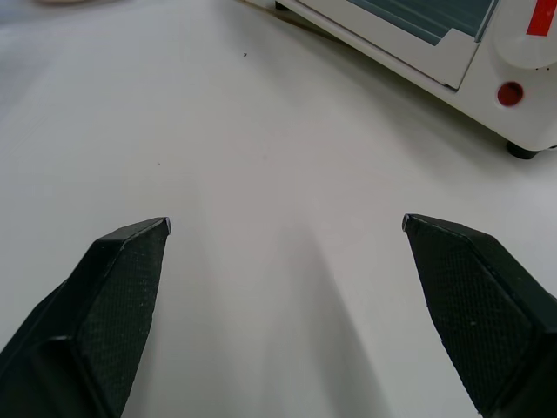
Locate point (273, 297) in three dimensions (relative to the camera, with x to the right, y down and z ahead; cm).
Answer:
(0.0, 3.7, 14.0)

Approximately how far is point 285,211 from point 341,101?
0.109m

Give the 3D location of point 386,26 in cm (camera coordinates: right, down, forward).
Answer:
(7.4, -11.7, 22.0)

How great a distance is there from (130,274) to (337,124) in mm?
176

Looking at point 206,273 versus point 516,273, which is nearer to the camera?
point 516,273

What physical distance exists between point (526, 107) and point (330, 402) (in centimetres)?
17.0

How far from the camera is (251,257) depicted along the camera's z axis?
15.2 centimetres

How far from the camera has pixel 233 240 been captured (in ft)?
0.518

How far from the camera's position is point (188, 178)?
0.610ft

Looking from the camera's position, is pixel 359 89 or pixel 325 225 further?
pixel 359 89

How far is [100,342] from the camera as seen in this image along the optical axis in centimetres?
6.1

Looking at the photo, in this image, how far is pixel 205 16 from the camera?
13.23 inches

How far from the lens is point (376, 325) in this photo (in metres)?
0.130

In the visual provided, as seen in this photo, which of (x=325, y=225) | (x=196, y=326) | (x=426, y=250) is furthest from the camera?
(x=325, y=225)

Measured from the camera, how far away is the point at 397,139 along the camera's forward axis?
209 millimetres

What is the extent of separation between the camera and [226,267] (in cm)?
14.8

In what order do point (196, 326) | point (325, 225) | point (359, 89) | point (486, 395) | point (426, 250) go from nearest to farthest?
point (486, 395), point (426, 250), point (196, 326), point (325, 225), point (359, 89)

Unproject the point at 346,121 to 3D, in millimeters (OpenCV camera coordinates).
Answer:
(48, -55, 222)

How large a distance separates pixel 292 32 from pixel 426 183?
202 mm

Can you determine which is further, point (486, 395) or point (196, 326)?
point (196, 326)

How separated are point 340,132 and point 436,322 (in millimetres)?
152

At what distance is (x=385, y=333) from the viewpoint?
127mm
